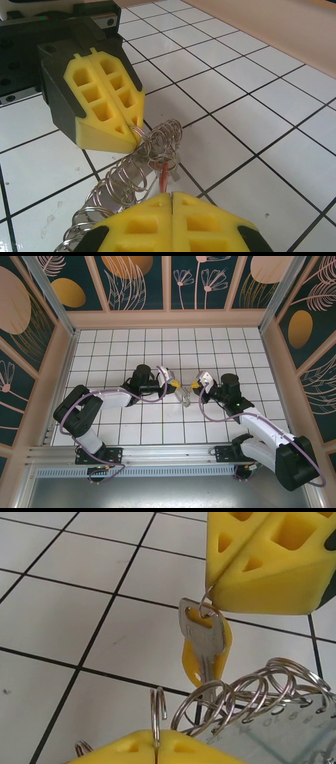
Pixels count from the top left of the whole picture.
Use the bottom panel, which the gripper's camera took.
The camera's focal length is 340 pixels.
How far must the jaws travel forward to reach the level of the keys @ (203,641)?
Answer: About 1.8 in along the axis.
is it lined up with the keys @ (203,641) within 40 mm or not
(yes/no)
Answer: yes
